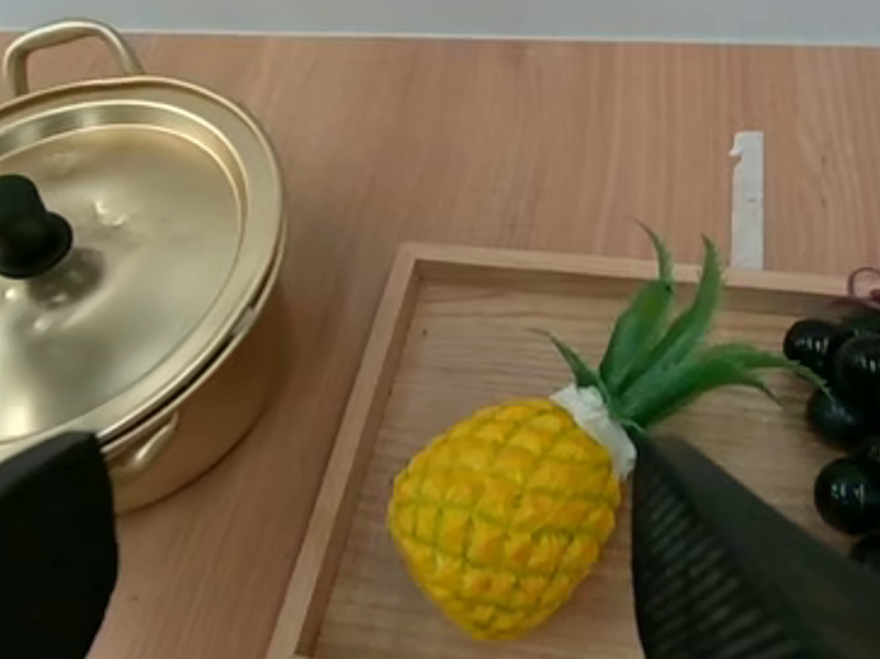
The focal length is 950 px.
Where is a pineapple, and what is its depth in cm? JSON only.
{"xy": [501, 516], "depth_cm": 24.5}
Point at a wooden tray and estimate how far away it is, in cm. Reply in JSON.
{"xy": [458, 344], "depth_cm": 34.8}
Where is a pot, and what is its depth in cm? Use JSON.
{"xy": [64, 271], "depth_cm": 30.7}
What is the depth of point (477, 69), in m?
0.458
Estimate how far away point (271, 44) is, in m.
0.494
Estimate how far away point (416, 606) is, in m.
0.289
